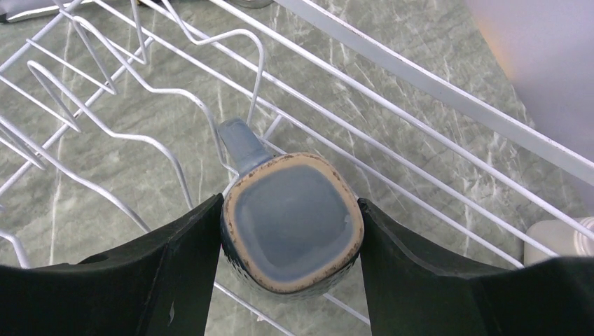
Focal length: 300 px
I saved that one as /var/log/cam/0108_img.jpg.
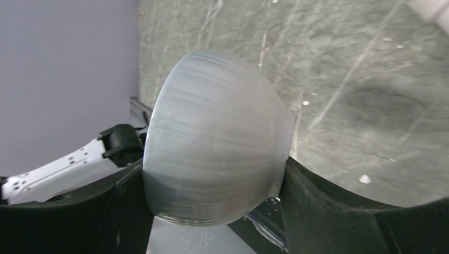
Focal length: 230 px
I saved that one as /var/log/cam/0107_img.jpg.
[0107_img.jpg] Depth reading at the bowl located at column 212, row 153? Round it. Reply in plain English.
4 in.
